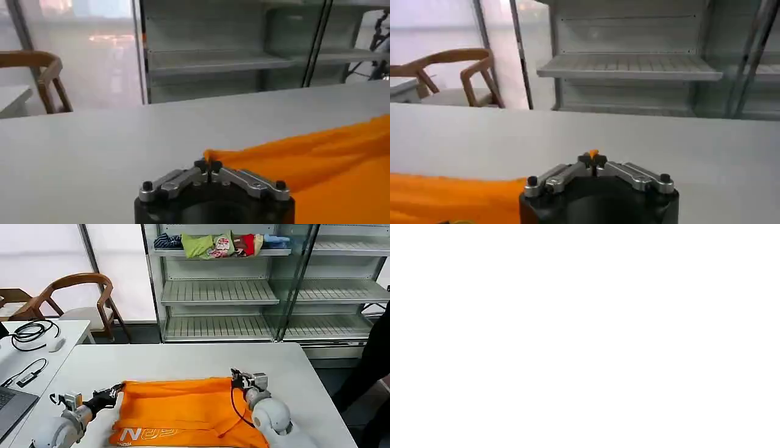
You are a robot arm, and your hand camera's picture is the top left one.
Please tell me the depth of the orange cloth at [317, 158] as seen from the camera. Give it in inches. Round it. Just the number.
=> 12
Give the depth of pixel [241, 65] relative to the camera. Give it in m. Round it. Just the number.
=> 1.16
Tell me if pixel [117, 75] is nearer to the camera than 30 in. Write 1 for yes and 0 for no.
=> 0
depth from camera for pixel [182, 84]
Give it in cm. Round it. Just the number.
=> 145
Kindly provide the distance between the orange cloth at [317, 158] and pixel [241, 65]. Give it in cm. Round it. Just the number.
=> 93
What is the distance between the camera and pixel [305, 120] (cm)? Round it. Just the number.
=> 44
